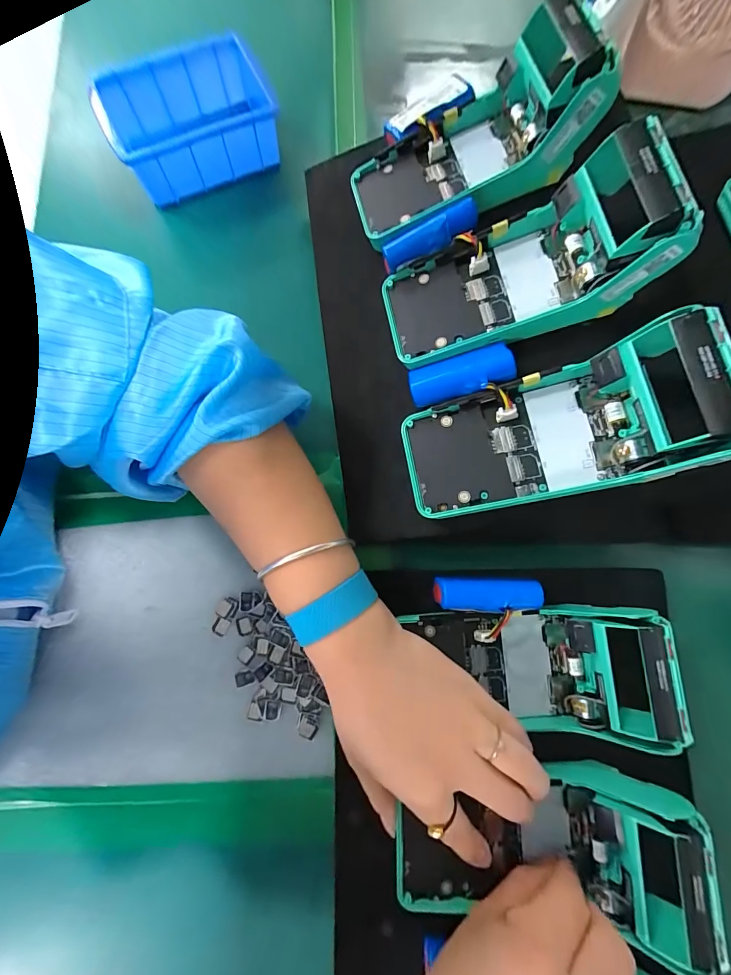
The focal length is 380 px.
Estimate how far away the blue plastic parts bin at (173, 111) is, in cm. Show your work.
Edges: (111, 148), (270, 88)
Physical span ≈ 15.2 cm
Apparent span = √((270 - 111)² + (148 - 88)²) = 170 px
Depth = focal length × physical span / apparent span = 380 × 15.2 / 170 = 34.0 cm
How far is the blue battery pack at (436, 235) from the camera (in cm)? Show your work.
Edges: (385, 265), (477, 208)
Physical span ≈ 7.5 cm
Apparent span = √((477 - 385)² + (265 - 208)²) = 108 px
Depth = focal length × physical span / apparent span = 380 × 7.5 / 108 = 26.4 cm
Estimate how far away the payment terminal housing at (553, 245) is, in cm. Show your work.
Edges: (398, 359), (684, 173)
Physical span ≈ 23.0 cm
Apparent span = √((684 - 398)² + (359 - 173)²) = 341 px
Depth = focal length × physical span / apparent span = 380 × 23.0 / 341 = 25.6 cm
